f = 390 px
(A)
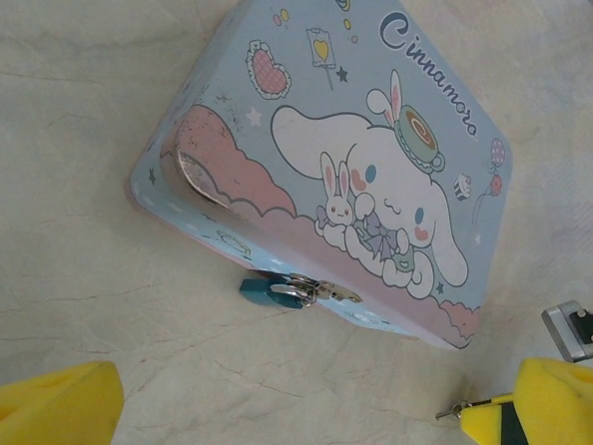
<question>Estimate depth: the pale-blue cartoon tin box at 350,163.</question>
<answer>154 mm.</answer>
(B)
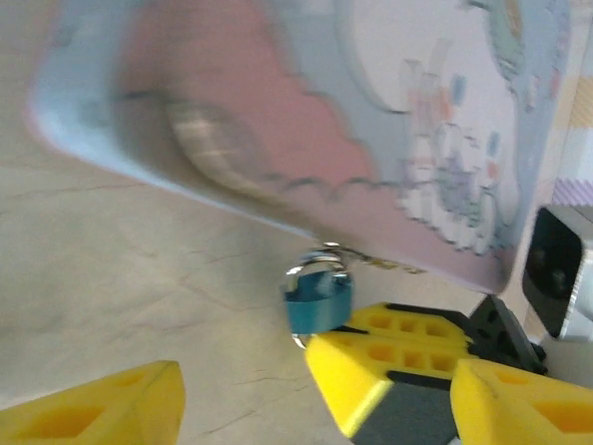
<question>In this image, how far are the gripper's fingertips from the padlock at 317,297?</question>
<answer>46 mm.</answer>
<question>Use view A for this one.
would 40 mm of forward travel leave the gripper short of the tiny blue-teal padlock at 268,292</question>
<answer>Yes.</answer>
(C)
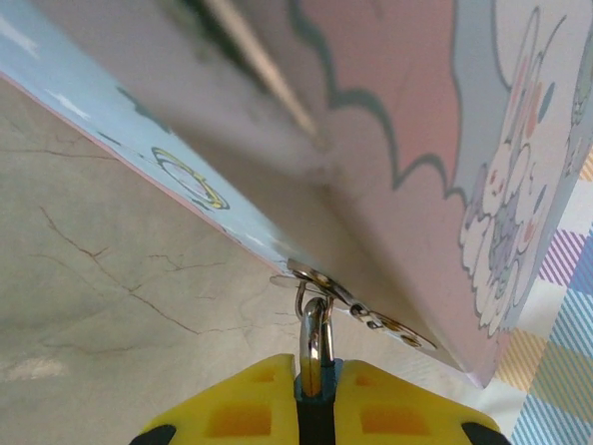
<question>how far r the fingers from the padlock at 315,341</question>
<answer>22 mm.</answer>
